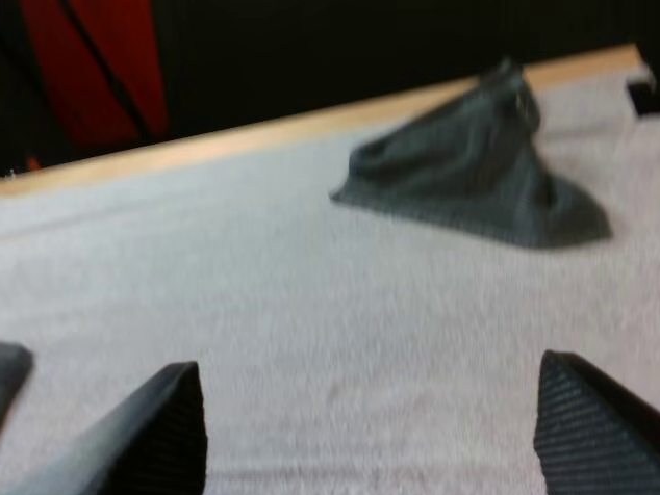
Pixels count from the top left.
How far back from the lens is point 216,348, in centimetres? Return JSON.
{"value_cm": 56.8}
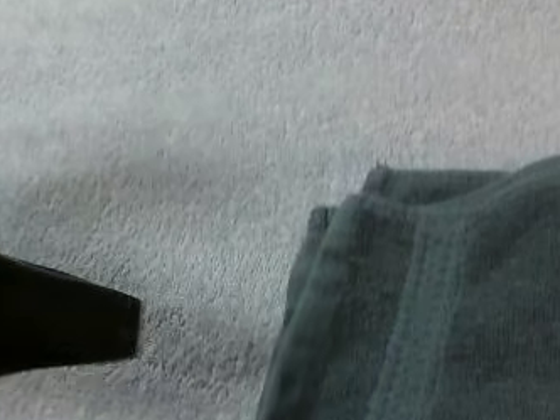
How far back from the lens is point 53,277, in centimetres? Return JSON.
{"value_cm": 34.5}
